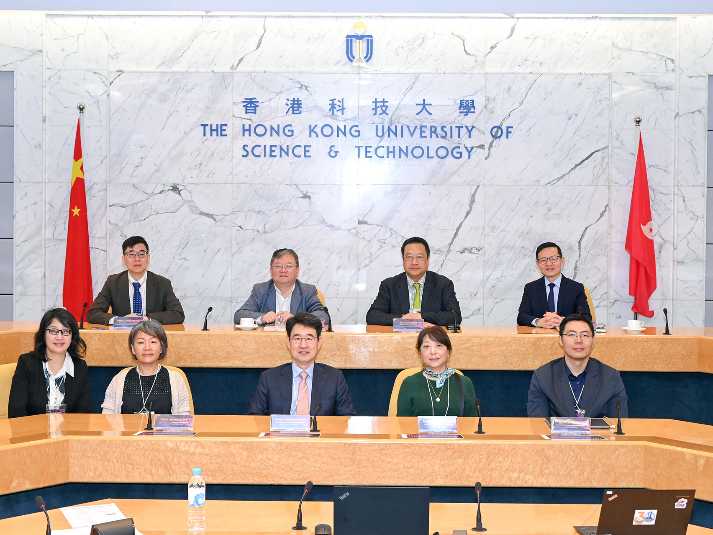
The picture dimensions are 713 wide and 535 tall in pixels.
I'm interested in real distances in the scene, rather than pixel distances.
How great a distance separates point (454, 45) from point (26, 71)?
385cm

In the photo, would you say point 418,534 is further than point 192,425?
No

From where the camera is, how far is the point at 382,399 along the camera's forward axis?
457 centimetres

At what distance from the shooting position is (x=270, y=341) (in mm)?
4489

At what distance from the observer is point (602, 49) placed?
666 centimetres

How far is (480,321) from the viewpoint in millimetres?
6757

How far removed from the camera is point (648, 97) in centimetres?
664

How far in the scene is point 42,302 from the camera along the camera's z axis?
665 cm

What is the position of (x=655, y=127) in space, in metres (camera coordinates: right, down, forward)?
(2.68, -1.26, 6.64)

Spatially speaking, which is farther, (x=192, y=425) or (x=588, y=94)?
(x=588, y=94)

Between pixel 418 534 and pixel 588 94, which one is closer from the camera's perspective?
pixel 418 534

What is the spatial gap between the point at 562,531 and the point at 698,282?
4996 mm

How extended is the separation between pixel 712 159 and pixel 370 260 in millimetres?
3193

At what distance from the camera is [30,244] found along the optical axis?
6623 millimetres

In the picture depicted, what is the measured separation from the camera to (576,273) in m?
6.71

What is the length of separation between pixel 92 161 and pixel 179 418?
165 inches

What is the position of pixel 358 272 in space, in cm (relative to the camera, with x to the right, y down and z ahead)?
(2, 5, 675)

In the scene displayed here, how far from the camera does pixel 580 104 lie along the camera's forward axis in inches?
263

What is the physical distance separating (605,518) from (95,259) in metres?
5.54

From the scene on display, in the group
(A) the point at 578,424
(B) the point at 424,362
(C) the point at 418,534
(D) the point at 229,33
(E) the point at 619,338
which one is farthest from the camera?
(D) the point at 229,33

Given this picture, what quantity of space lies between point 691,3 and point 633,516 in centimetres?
577

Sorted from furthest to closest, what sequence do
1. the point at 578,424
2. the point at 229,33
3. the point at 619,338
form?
the point at 229,33, the point at 619,338, the point at 578,424

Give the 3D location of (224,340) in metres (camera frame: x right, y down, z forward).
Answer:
(-0.81, 0.45, 4.52)
